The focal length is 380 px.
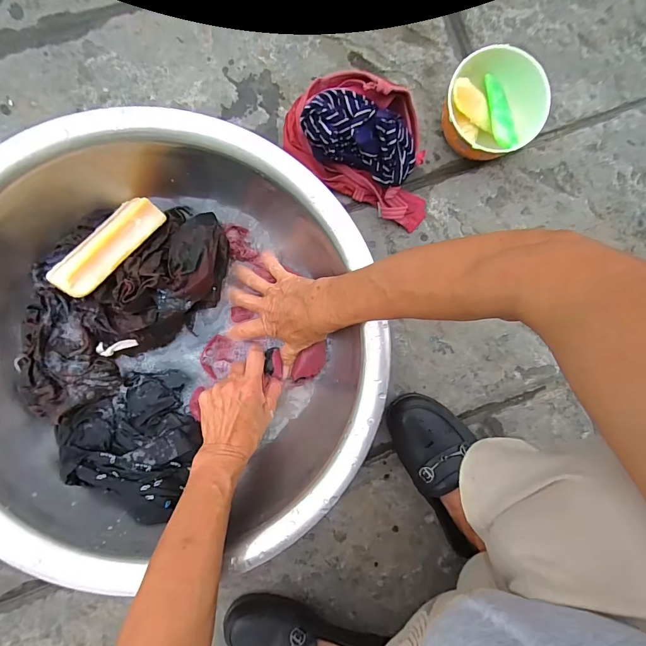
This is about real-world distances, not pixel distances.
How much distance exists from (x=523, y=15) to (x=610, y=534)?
602 mm

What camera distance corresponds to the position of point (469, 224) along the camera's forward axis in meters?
0.493

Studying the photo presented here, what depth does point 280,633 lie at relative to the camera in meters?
0.436

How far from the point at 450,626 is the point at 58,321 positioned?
43.5cm

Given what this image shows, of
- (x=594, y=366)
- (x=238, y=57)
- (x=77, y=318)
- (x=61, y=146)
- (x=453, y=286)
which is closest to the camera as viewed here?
(x=594, y=366)

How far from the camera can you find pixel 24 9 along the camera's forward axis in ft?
1.407

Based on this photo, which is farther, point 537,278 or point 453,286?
point 453,286

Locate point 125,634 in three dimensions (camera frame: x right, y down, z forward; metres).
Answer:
(-0.139, 0.219, 0.269)

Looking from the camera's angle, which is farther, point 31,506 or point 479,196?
point 479,196

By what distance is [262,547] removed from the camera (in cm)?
36.0

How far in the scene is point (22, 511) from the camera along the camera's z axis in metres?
0.355

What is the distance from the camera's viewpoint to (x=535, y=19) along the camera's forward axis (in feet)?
1.607

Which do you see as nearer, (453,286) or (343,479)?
(453,286)

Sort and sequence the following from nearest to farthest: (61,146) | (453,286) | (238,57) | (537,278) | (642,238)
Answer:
(537,278), (453,286), (61,146), (238,57), (642,238)

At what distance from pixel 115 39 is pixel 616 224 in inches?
26.36

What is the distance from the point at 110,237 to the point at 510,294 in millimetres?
352

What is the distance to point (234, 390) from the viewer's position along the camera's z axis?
40.0 centimetres

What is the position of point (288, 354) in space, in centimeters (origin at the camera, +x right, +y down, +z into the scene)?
(-3.9, 3.6, 43.6)

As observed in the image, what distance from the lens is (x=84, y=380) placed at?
0.404 m

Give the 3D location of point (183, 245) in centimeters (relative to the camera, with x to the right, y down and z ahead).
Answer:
(-14.0, -7.7, 38.3)

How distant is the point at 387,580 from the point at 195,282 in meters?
0.442

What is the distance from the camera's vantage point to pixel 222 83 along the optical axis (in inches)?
18.02

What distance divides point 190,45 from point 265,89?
98mm
